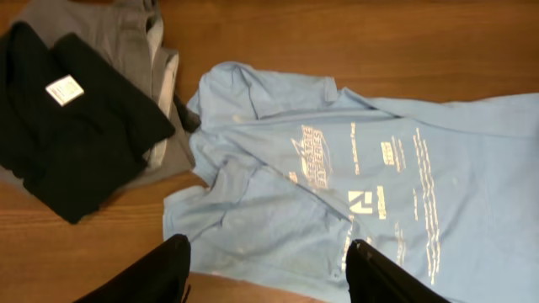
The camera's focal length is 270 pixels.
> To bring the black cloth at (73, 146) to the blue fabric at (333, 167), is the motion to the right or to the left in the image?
Right.
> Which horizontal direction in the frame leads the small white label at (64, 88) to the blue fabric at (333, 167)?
Right.
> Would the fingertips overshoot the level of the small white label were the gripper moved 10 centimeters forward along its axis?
Nope.
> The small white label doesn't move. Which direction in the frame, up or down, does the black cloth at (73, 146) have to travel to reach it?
Up.
